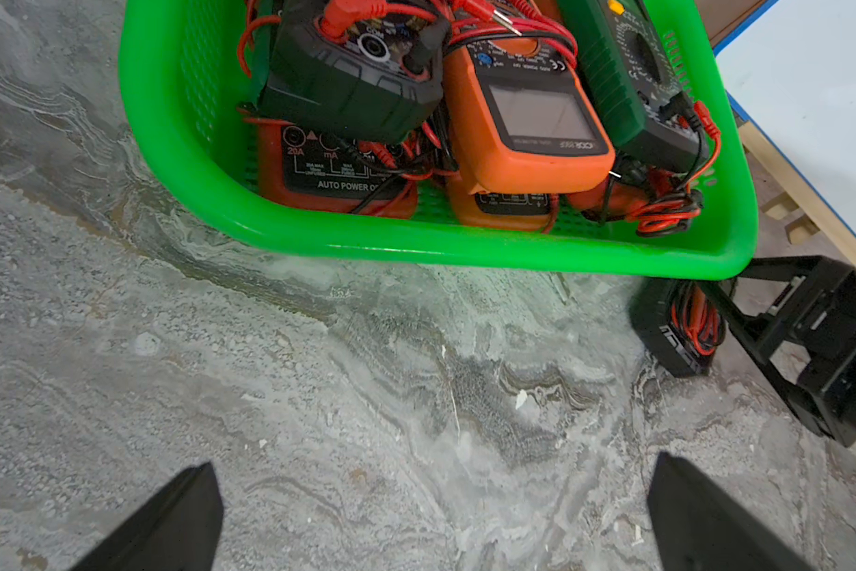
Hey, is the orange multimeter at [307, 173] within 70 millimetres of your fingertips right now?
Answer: no
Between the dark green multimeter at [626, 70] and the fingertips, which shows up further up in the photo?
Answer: In the photo, the dark green multimeter at [626, 70] appears further up.
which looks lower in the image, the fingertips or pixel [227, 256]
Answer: In the image, the fingertips appear lower than pixel [227, 256].
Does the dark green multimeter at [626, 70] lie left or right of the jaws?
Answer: That's right.
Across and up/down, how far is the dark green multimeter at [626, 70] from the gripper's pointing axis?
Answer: It's 116 millimetres right and 37 millimetres up in the gripper's frame.
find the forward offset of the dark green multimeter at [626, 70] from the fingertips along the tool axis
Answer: Approximately 224 millimetres.
